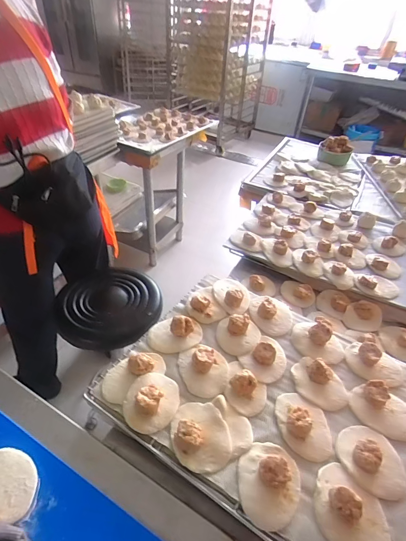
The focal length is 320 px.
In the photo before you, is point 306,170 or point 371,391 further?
point 306,170

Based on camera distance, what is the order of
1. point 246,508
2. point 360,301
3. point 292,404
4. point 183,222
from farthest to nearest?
1. point 183,222
2. point 360,301
3. point 292,404
4. point 246,508

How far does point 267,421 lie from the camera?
52.8 cm

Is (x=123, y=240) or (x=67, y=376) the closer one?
(x=67, y=376)

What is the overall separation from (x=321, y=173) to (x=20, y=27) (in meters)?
1.059

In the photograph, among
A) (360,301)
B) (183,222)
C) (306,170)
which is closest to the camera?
(360,301)

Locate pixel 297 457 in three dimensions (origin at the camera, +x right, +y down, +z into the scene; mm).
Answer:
(143, 285, 491)

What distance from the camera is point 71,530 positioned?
428 millimetres

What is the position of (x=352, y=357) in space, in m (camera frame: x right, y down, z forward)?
(0.286, 0.166, 0.618)

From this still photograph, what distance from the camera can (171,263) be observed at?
206.6 cm

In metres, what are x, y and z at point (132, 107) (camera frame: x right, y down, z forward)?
(-0.458, -1.062, 2.100)

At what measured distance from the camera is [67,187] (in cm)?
84.1

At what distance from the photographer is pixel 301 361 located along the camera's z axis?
614mm

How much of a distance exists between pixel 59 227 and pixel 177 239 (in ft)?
4.340

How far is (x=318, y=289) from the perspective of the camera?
85.6 cm

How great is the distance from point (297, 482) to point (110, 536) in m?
0.264

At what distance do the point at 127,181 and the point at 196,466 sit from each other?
7.271 feet

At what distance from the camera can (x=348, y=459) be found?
48.7 centimetres

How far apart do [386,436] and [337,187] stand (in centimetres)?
91.3

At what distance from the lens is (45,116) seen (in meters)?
0.785

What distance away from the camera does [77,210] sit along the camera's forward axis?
89.8cm

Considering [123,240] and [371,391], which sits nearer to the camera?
[371,391]

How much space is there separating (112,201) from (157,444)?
1960 mm
